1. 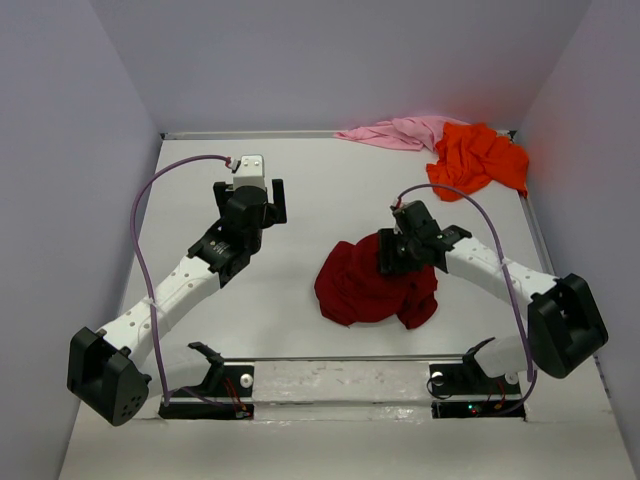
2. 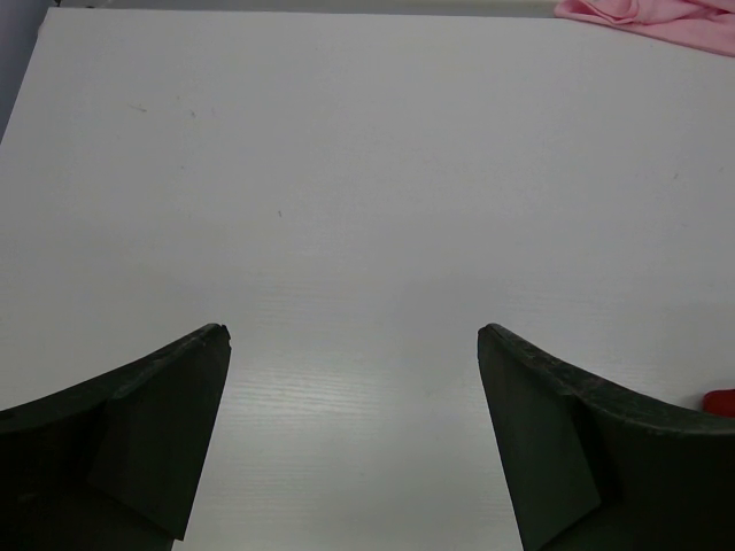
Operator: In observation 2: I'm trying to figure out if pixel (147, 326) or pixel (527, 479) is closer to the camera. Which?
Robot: Pixel (527, 479)
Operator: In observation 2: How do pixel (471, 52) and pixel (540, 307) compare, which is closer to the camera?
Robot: Pixel (540, 307)
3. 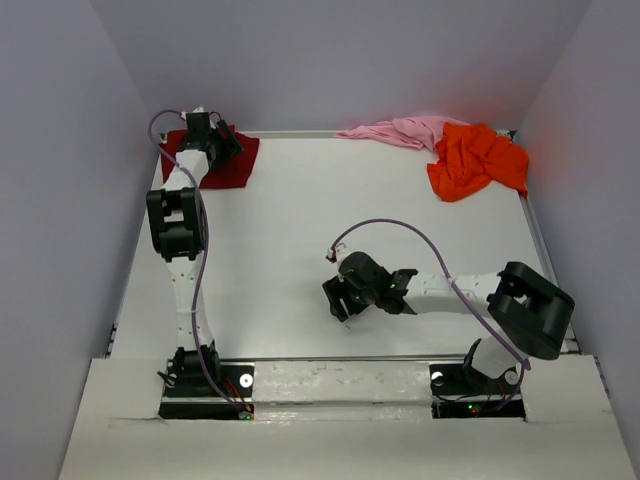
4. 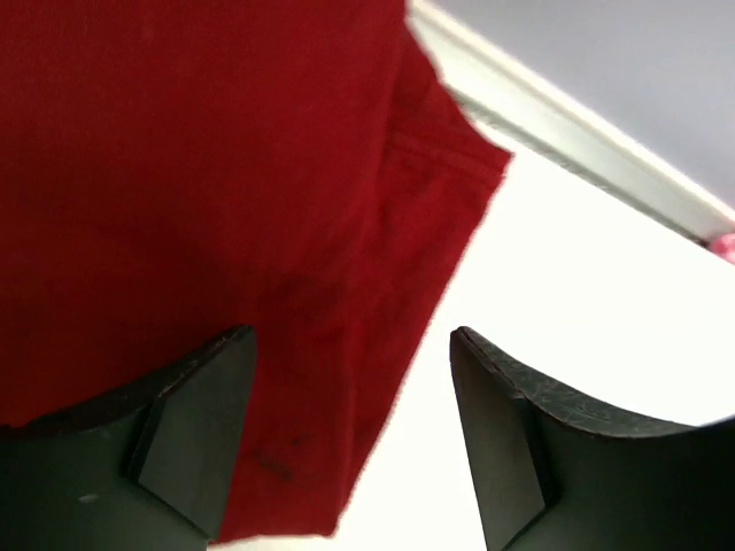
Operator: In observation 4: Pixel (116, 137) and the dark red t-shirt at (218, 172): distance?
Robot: 1.1 in
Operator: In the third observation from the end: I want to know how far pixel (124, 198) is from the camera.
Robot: 16.2 in
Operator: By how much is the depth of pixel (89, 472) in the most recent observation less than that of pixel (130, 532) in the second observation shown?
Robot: 1.1 in
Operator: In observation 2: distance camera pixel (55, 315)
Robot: 14.8 in
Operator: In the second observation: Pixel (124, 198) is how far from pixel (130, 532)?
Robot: 15.4 in
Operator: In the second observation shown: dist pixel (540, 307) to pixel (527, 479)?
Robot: 11.5 in
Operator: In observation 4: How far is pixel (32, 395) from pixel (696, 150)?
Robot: 13.2 in
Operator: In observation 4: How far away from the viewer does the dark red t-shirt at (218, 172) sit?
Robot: 5.3 in
